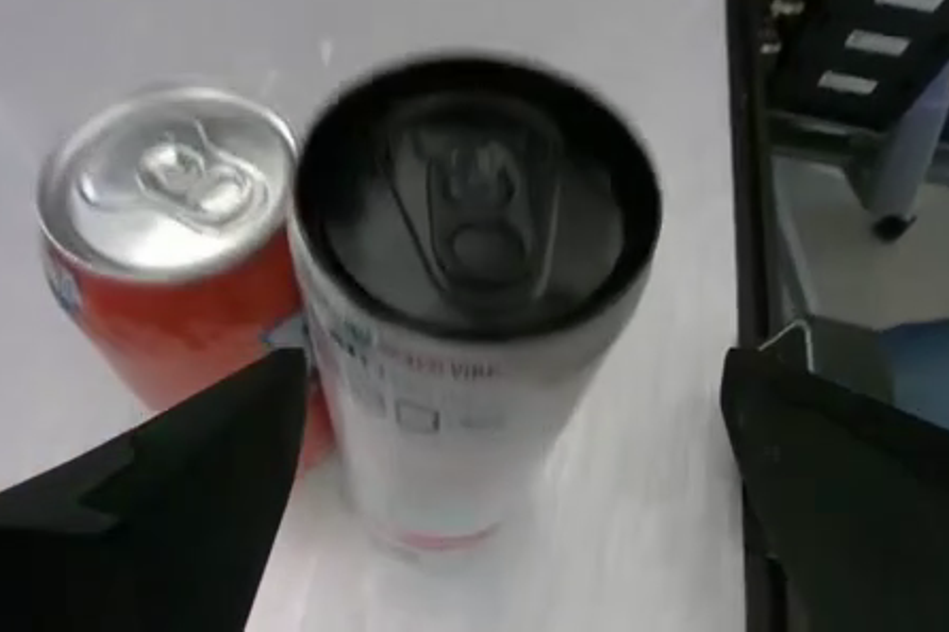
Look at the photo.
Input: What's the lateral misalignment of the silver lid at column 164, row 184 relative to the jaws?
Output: Left: 6.8 cm
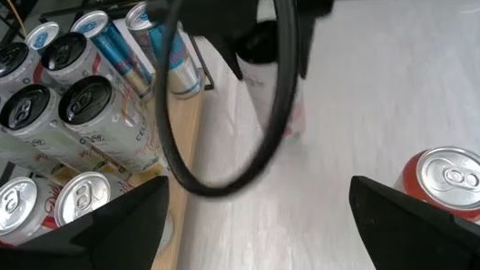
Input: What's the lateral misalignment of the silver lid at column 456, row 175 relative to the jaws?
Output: Right: 16.8 cm
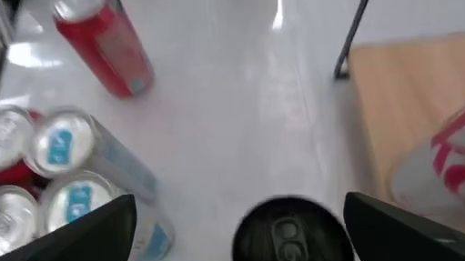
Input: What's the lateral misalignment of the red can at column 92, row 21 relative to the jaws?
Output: Left: 11.4 cm
